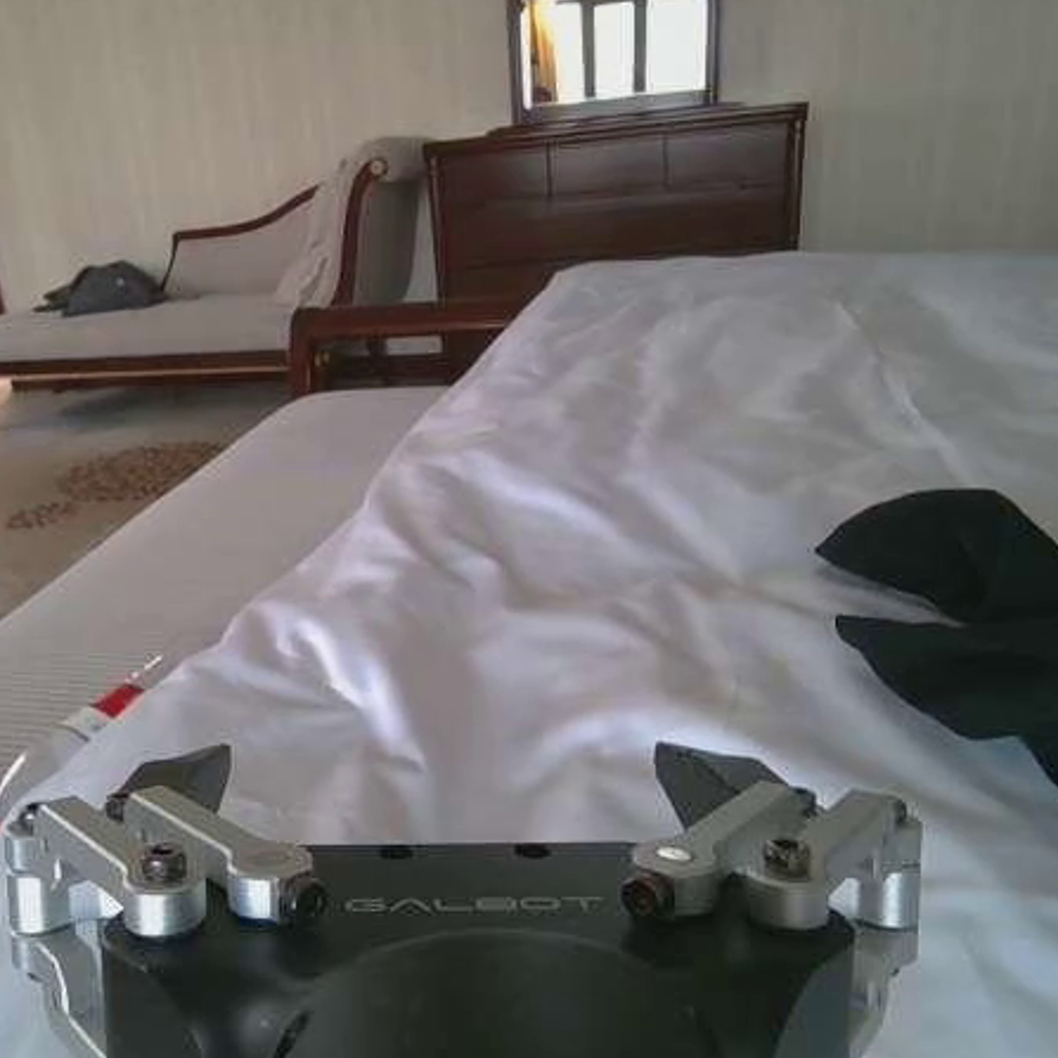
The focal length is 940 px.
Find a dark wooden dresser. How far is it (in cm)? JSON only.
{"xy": [678, 183], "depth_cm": 286.9}
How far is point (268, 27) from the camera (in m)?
3.43
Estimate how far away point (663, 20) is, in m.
3.08
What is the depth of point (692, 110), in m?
2.86
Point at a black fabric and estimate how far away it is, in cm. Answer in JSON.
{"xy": [110, 287], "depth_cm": 366.1}
